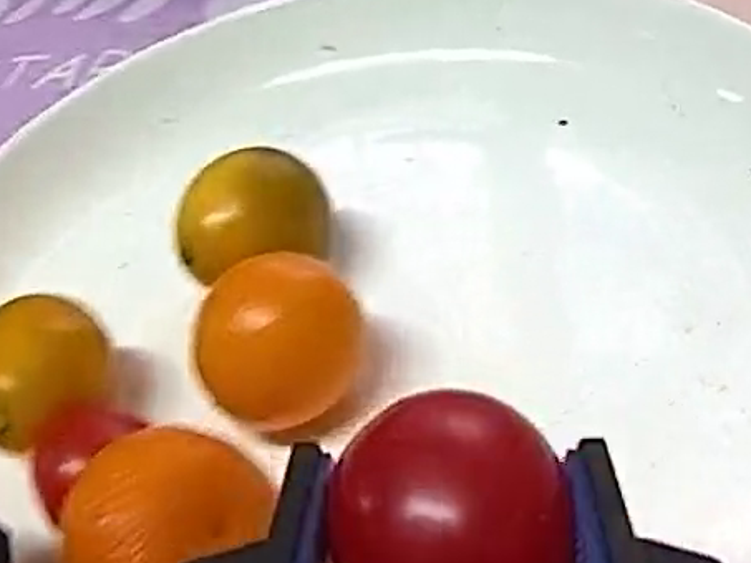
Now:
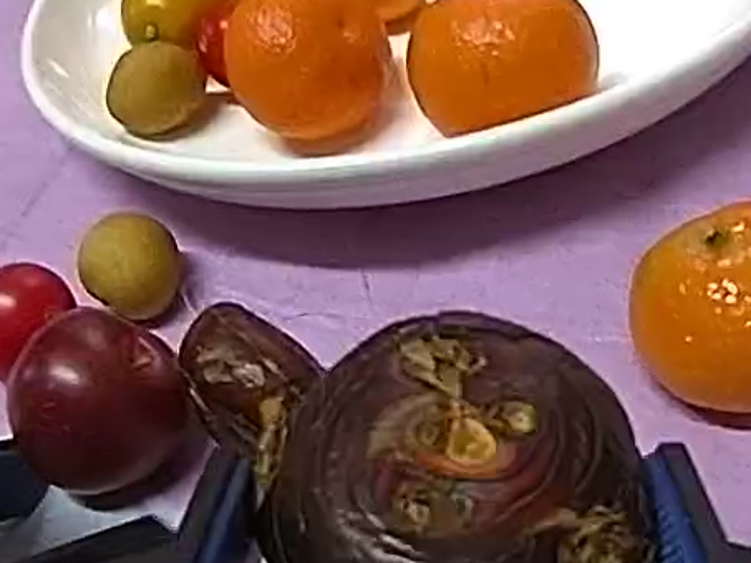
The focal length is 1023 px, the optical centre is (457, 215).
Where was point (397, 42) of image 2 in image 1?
hidden
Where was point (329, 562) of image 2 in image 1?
moved
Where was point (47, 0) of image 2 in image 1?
out of view
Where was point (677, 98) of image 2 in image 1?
out of view
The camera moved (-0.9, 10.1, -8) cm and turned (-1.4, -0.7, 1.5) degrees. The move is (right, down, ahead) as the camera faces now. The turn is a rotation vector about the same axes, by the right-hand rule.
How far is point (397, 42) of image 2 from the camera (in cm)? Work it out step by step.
Match in image 1: hidden, so can't triangulate
Estimated depth ≈ 29.9 cm
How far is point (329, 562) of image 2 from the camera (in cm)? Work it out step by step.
Match in image 1: it moved, so can't triangulate
Estimated depth ≈ 10.0 cm
